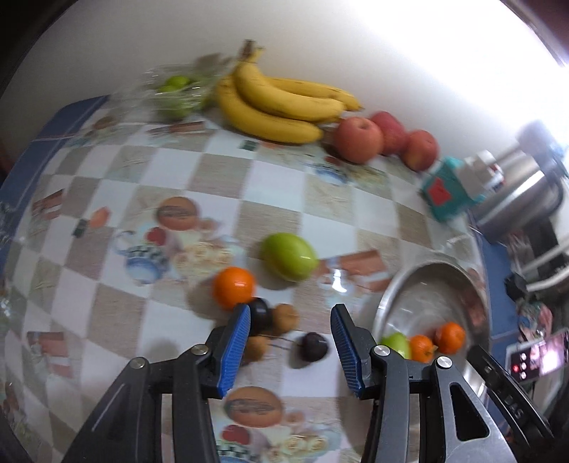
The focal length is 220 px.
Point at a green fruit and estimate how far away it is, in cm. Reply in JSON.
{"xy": [285, 253], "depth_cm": 18.4}
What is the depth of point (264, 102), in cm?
24.2
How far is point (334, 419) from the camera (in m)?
0.162
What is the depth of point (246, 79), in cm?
22.9
